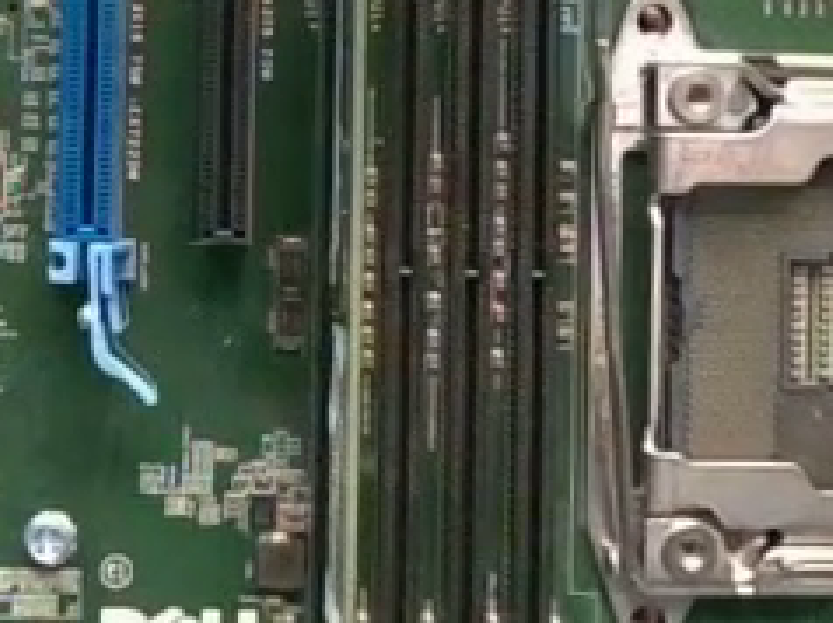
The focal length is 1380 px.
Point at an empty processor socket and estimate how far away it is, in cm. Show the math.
Pixel: (831, 309)
Edge pixels: (831, 57), (831, 596)
Size in pixels = 596 - 57 = 539 px
Actual size: about 8.4 cm
Depth = focal length * actual size / size in pixels = 1380 * 8.4 / 539 = 21.5 cm
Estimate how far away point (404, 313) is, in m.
0.217
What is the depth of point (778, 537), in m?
0.214
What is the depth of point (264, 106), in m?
0.219
